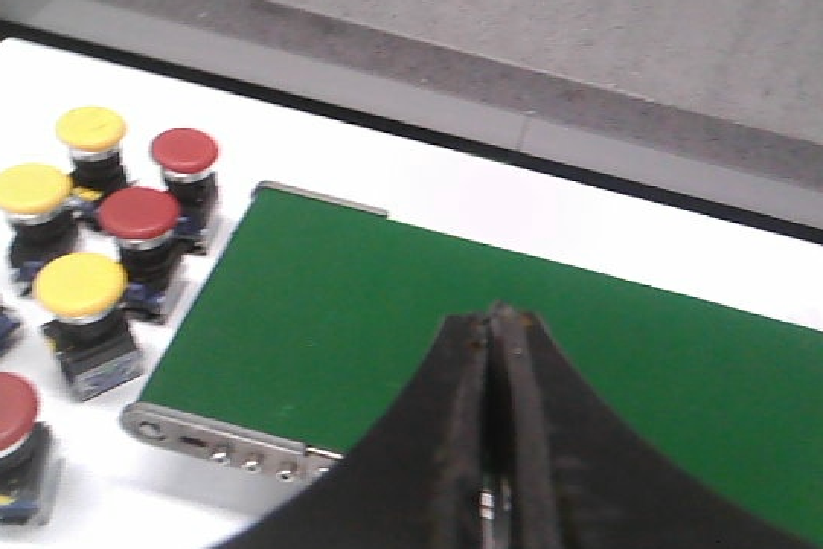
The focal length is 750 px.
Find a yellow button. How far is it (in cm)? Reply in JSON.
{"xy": [78, 285], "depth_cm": 35.8}
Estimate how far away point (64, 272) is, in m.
0.36
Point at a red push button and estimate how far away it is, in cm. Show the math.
Position in the image: (17, 404)
Opposite edges: (16, 375), (16, 443)
Apparent size = 443 - 375 = 68 px
Physical size ~ 2.9 cm
Distance = focal length * physical size / apparent size = 750 * 2.9 / 68 = 32.0 cm
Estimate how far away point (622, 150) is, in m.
0.59
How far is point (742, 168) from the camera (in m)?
0.58
